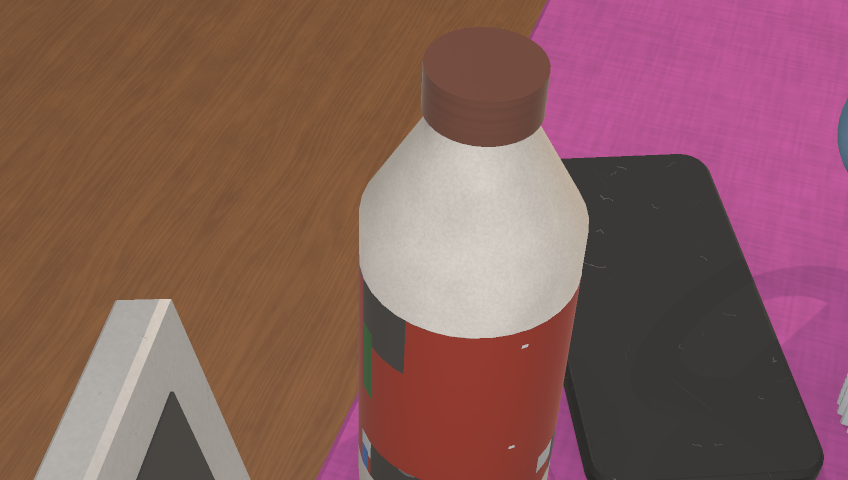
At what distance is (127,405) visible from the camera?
0.158 meters

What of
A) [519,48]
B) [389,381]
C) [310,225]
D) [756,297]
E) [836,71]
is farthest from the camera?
[310,225]

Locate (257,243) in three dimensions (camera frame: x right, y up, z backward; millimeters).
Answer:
(-193, -4, -1515)

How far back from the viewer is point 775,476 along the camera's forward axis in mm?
404

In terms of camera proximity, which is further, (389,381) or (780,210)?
(780,210)

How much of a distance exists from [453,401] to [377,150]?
131.4 cm

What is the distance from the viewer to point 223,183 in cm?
159.0

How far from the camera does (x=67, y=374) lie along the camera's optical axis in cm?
136.1

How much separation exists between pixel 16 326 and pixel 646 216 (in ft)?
3.486

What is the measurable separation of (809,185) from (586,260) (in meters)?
0.110

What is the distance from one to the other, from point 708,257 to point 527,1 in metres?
1.478

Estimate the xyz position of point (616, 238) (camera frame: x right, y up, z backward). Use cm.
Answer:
(7.1, 0.1, -47.9)

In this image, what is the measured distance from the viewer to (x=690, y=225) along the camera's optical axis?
486 mm

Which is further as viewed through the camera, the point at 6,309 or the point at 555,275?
the point at 6,309

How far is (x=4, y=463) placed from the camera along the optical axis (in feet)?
4.187

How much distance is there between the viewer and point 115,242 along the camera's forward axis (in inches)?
59.37

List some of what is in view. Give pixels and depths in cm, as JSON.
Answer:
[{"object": "phone", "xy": [675, 336], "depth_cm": 44.4}]

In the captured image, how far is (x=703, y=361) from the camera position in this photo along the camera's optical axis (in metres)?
0.437
